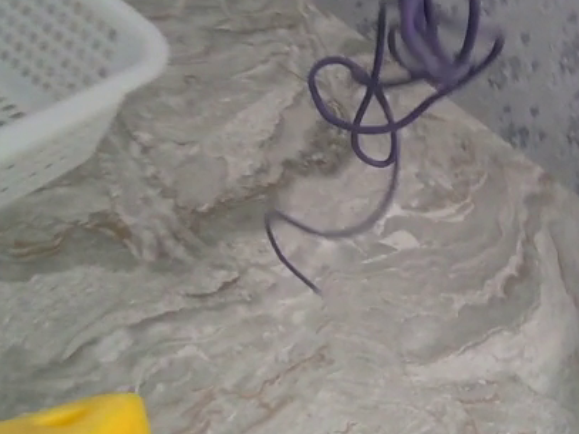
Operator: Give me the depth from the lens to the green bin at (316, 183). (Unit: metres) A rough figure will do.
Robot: No green bin visible.
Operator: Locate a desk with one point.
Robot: (327, 343)
